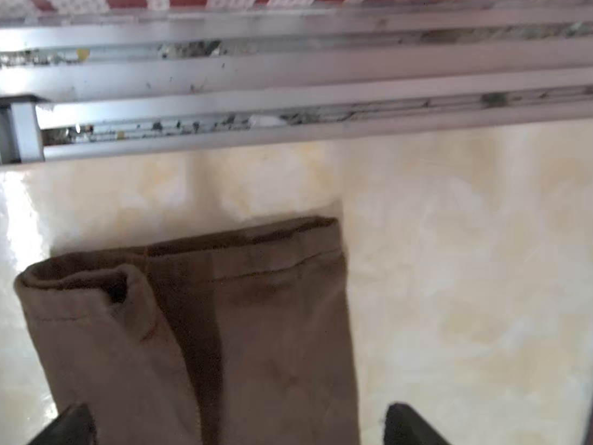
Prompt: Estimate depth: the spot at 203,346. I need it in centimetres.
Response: 17.2

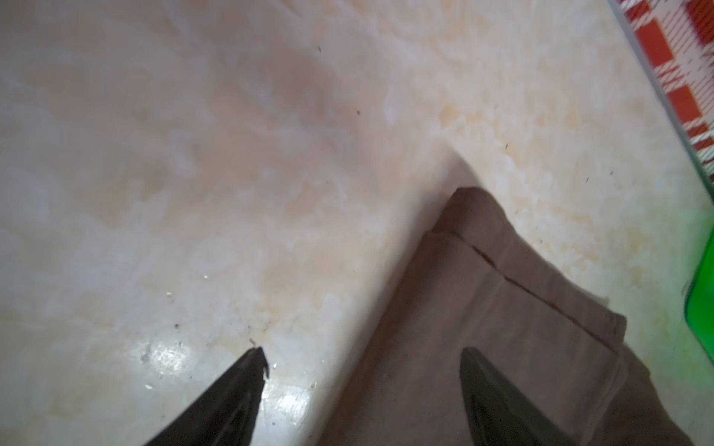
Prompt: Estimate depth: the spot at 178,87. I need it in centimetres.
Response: 13.9

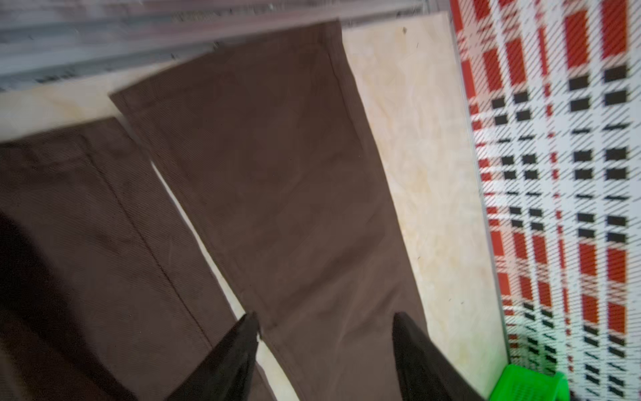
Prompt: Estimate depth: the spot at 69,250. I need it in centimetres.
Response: 14.6

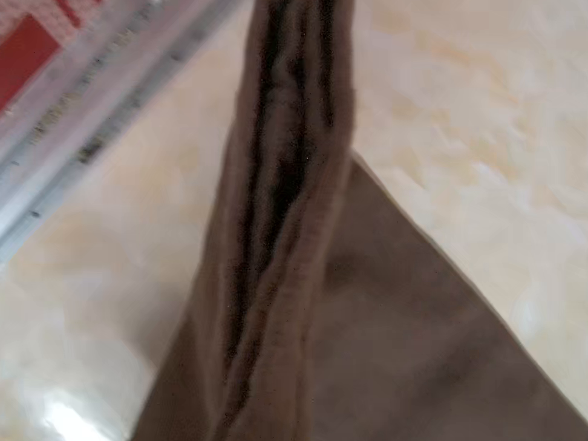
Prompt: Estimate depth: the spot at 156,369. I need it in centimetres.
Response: 18.7

